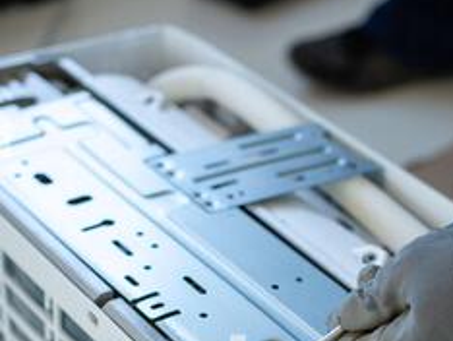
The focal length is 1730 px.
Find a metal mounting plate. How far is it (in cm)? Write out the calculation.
Location: (262, 167)
Edges: (161, 175), (370, 161)
Size in the image = √((370 − 161)² + (175 − 161)²) = 209 px
Real size ≈ 15.0 cm
Depth = focal length × real size / size in the image = 1730 × 15.0 / 209 = 124.2 cm
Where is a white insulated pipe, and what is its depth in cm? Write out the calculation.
Location: (281, 117)
Edges: (169, 70), (424, 233)
Size in the image = √((424 − 169)² + (233 − 70)²) = 303 px
Real size ≈ 23.4 cm
Depth = focal length × real size / size in the image = 1730 × 23.4 / 303 = 133.6 cm
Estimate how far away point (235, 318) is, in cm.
108.6
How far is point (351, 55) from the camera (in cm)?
197.7
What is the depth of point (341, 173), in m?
1.250
